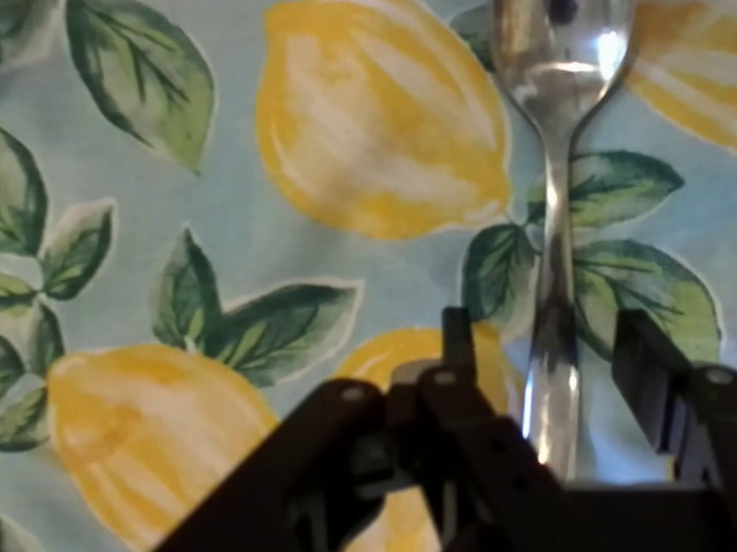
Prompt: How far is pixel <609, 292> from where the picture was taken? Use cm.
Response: 17.0 cm

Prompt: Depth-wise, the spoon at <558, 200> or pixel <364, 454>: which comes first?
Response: Pixel <364, 454>

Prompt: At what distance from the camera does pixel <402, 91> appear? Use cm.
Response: 17.5 cm

